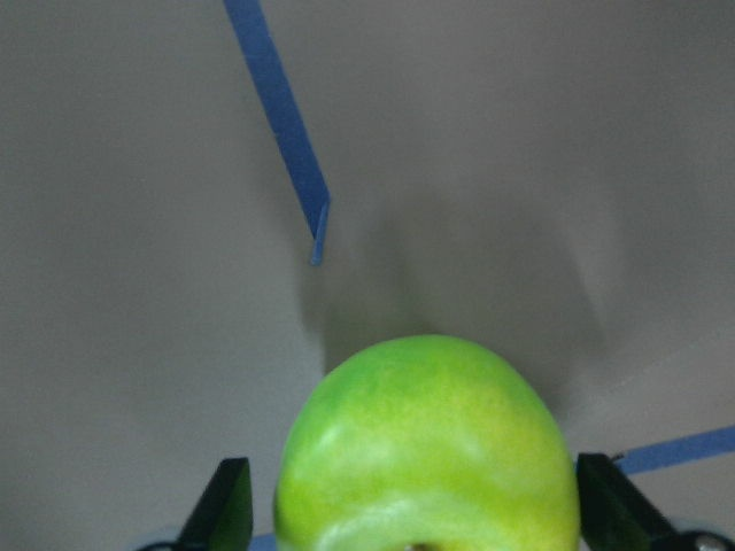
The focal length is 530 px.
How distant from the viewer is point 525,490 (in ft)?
0.42

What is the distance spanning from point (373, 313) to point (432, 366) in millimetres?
40

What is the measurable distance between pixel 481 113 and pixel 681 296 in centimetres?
8.3

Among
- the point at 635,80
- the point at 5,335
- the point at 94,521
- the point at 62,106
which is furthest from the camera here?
the point at 94,521

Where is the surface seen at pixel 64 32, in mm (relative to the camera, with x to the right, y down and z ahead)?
(-93, -74, 162)

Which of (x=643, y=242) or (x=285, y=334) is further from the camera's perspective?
(x=285, y=334)

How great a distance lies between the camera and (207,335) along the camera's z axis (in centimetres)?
18.5

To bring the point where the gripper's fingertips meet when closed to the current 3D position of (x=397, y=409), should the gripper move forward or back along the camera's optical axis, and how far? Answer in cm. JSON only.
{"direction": "back", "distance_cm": 2.8}

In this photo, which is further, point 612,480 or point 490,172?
point 490,172

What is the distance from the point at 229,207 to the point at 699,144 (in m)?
0.14

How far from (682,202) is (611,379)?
2.32 inches

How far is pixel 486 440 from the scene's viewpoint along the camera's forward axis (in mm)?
129

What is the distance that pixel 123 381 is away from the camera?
19.4 centimetres

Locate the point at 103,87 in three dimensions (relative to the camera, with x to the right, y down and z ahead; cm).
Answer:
(-8.2, -5.8, 16.5)

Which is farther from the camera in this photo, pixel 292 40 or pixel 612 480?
pixel 292 40

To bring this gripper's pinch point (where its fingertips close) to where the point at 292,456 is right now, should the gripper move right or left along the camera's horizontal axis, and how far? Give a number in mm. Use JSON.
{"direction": "left", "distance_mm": 33}

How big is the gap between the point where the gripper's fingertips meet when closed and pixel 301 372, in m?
0.05

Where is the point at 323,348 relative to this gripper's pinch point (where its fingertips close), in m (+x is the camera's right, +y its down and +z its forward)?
(-0.028, -0.033, 0.021)

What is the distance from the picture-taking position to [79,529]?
21.7cm

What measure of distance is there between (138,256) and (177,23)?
0.245 feet

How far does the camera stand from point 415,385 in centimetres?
13.6

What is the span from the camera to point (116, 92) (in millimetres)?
165

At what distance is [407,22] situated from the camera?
15.0 cm

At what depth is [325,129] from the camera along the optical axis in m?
0.16

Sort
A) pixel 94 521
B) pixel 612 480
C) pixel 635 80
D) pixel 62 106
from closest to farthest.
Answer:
pixel 612 480, pixel 635 80, pixel 62 106, pixel 94 521

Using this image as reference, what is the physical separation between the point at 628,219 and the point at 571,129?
32mm

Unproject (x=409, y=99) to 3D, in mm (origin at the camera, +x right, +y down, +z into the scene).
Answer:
(11, -51, 156)
